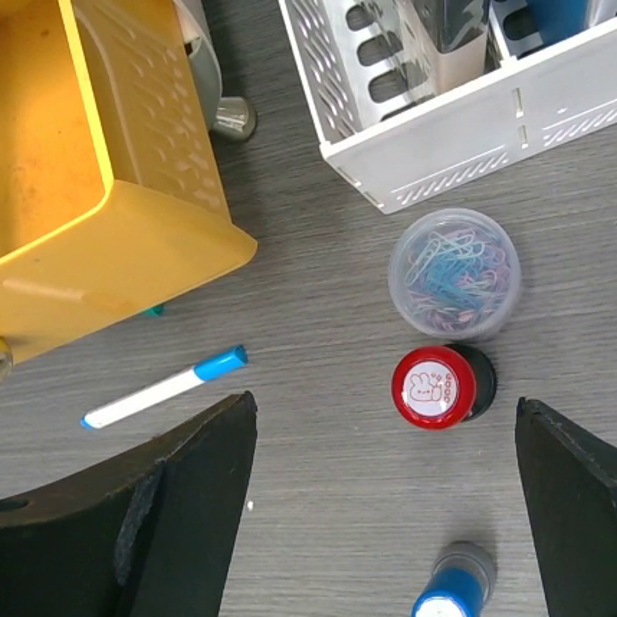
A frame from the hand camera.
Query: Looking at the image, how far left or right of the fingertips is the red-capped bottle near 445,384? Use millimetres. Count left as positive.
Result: -24
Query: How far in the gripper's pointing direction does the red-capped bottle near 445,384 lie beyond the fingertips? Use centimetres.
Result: 5.3
